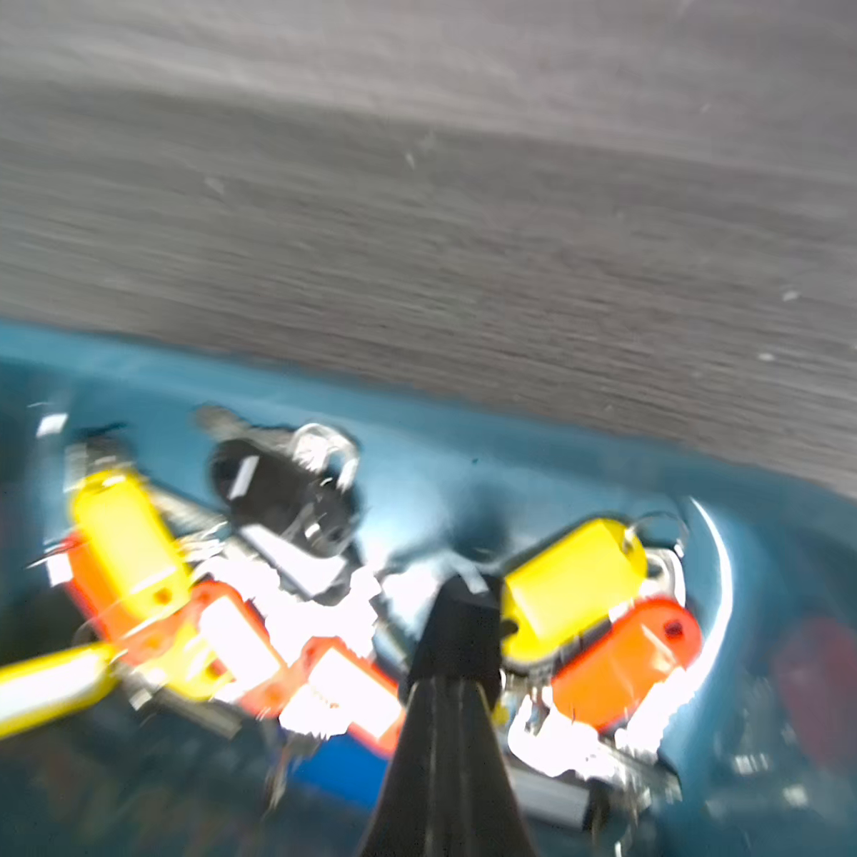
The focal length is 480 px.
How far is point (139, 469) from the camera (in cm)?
15.2
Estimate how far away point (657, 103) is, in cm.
11.2
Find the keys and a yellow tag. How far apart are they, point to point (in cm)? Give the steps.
Keys: pixel (273, 644), depth ≈ 15.7 cm
Yellow tag: pixel (573, 587), depth ≈ 13.4 cm
Offset in the image plane ≈ 9.6 cm
Depth offset = 15.7 - 13.4 = 2.3 cm
Total distance = √(offset in the image plane² + depth offset²) = √(9.6² + 2.3²) = 9.9 cm
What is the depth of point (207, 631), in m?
0.154
